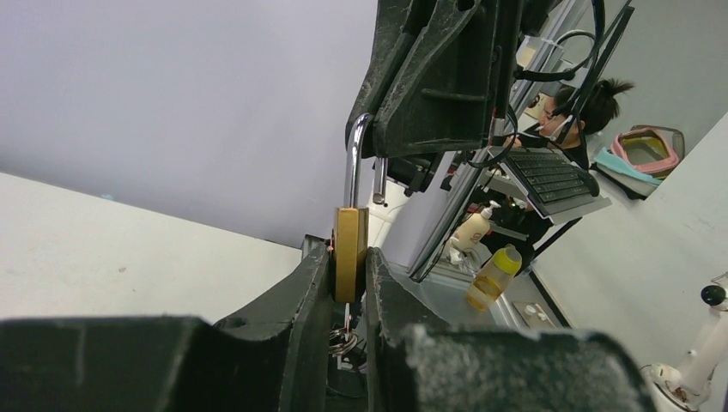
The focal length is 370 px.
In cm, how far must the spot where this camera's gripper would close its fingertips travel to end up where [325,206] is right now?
74.5

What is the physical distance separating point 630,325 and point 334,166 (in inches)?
85.26

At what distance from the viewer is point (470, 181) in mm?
841

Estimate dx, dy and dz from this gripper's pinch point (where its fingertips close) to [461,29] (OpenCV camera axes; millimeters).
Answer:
(47, -92, 5)

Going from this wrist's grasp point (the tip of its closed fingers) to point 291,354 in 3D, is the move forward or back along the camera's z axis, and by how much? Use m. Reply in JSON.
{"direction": "back", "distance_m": 0.086}

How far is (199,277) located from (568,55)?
81.1 cm

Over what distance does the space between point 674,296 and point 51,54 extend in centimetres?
265.1

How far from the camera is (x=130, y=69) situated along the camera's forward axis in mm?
696

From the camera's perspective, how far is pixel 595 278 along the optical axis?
2.39 m

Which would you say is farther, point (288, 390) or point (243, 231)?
point (243, 231)

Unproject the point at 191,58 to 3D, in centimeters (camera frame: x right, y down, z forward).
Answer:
(-32.1, -28.7, 69.7)

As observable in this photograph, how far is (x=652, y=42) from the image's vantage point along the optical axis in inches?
94.21

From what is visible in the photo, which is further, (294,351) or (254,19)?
(254,19)

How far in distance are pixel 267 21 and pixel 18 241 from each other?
1.875ft

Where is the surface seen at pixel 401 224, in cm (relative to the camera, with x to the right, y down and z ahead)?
(9.8, 3.4, 92.3)

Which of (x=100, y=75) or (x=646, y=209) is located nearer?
(x=100, y=75)

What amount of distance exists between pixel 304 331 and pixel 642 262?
265.8 cm

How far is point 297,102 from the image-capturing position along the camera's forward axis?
758mm

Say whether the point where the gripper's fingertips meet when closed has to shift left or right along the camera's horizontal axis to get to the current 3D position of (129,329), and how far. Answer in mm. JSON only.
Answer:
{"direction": "left", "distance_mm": 16}

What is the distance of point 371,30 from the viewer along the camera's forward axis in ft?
2.30

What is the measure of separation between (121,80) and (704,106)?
2.80 meters

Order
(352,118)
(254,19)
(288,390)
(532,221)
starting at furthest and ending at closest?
1. (532,221)
2. (254,19)
3. (352,118)
4. (288,390)

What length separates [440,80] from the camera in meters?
0.16

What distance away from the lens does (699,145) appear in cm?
205.4

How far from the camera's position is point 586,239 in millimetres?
2543

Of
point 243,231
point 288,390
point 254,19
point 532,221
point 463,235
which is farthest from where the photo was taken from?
point 532,221

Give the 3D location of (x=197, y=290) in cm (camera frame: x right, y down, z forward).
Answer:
(-29.9, 14.6, 67.5)
